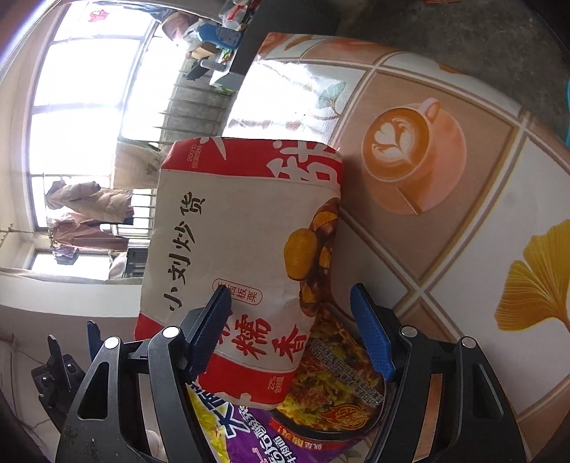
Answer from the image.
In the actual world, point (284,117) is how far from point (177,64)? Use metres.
2.150m
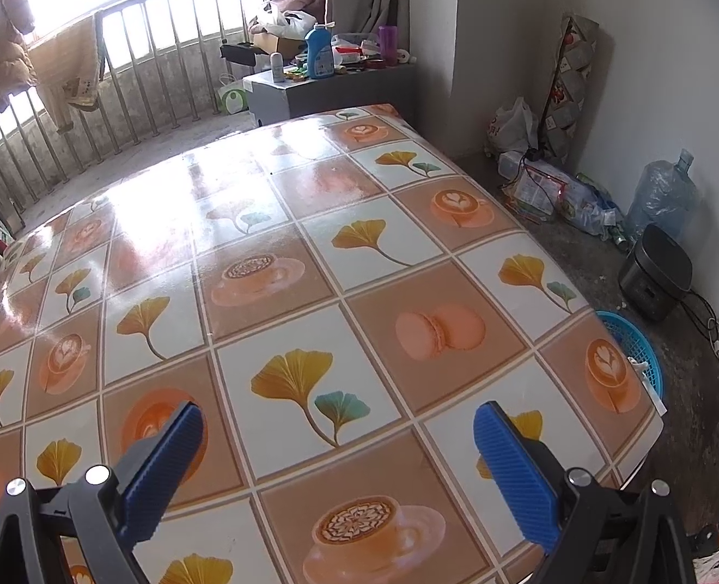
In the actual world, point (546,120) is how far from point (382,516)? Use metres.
1.601m
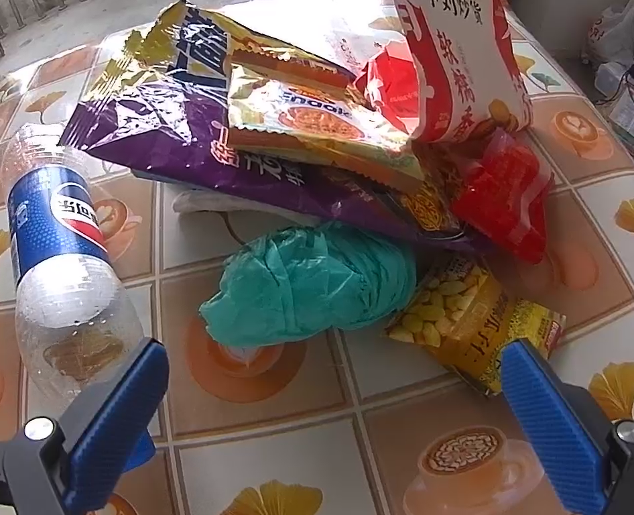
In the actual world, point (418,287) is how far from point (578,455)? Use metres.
0.159m
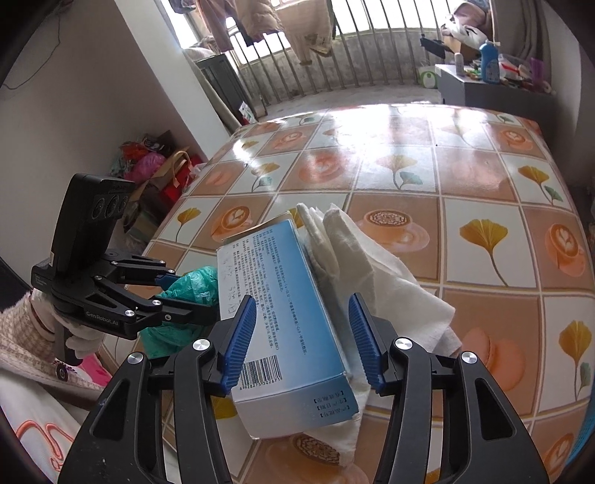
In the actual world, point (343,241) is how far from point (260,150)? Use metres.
0.305m
